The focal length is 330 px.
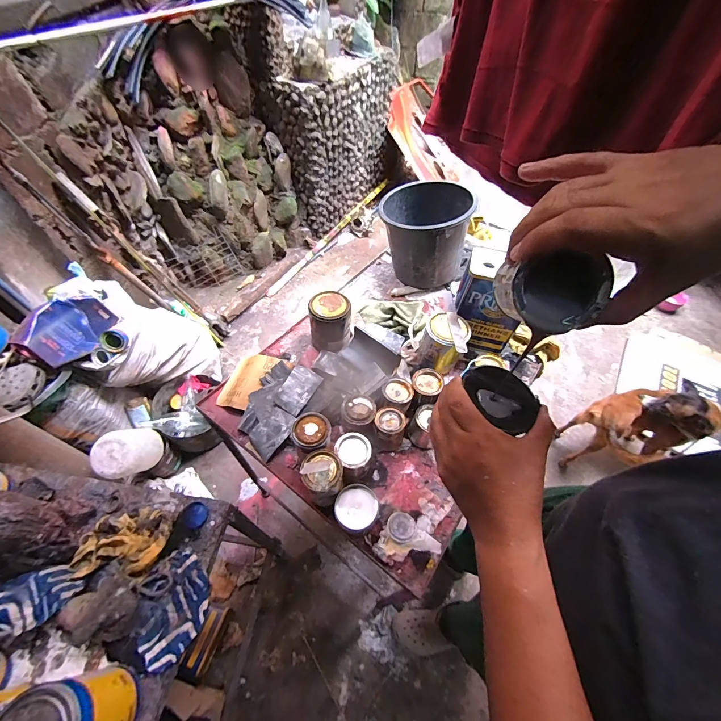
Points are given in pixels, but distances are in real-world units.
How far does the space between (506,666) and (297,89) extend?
7.206 feet

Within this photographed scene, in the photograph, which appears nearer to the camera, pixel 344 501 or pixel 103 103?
pixel 344 501

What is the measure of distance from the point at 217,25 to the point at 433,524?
2350mm

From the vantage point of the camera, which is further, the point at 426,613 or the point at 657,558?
the point at 426,613

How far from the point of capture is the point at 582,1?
0.928 feet

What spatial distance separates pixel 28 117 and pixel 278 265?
47.07 inches

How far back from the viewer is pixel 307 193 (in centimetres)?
208.2

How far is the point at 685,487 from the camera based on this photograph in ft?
0.905

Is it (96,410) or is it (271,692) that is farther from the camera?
(96,410)

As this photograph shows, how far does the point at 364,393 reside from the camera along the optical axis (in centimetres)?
75.8

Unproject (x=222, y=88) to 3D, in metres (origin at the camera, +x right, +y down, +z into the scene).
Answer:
(-0.714, -1.406, 1.692)

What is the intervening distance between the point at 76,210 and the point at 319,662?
73.59 inches

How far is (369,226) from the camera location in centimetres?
236.5

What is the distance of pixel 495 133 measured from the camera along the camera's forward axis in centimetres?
42.0

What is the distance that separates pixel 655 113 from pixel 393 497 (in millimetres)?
653

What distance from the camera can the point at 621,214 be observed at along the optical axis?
191 mm

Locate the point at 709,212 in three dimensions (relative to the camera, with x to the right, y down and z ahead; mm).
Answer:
(192, -81, 180)

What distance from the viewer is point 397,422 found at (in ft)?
2.289

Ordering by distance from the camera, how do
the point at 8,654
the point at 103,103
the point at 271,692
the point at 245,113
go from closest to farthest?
the point at 8,654, the point at 271,692, the point at 103,103, the point at 245,113

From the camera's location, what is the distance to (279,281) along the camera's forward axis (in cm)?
205.3

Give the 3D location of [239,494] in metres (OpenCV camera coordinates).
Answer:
(-0.494, 0.549, 1.340)

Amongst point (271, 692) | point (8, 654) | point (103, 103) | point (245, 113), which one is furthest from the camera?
point (245, 113)

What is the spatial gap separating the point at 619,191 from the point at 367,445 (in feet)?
1.837
